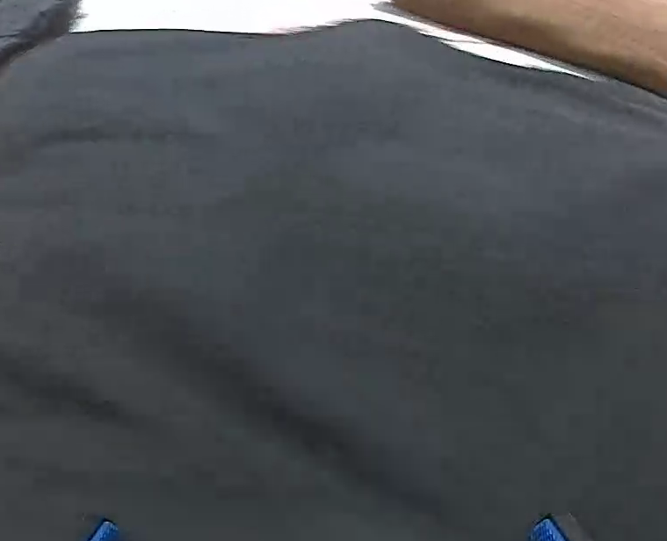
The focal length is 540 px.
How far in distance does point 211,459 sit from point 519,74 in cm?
22.0

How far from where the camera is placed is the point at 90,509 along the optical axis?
0.09 metres

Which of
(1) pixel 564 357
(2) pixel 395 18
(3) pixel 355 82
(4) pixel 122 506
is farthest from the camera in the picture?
(2) pixel 395 18

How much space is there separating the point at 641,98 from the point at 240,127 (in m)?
0.19

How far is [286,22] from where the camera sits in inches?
14.80

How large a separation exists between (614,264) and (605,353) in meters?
0.03

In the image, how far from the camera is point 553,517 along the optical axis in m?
0.09

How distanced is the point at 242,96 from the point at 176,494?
0.15m

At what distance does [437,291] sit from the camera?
132 millimetres

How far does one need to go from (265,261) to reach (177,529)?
0.07m

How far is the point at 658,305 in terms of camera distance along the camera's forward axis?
0.13 metres

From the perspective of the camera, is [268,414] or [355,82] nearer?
[268,414]

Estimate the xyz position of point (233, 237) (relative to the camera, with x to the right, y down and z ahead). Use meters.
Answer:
(-0.026, -0.009, 0.141)

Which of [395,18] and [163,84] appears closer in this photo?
[163,84]

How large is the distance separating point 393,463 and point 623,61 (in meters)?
0.31

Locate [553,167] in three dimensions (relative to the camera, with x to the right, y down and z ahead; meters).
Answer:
(0.073, -0.037, 0.169)

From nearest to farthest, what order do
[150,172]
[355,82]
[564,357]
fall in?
[564,357], [150,172], [355,82]

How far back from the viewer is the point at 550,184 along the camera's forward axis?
16.1cm

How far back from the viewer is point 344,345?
120 millimetres

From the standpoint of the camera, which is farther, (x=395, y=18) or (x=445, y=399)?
(x=395, y=18)

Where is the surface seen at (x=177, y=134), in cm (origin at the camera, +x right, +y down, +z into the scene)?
(-5.3, -4.8, 17.7)

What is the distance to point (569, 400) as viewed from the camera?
0.11 metres

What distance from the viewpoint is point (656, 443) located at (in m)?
0.10
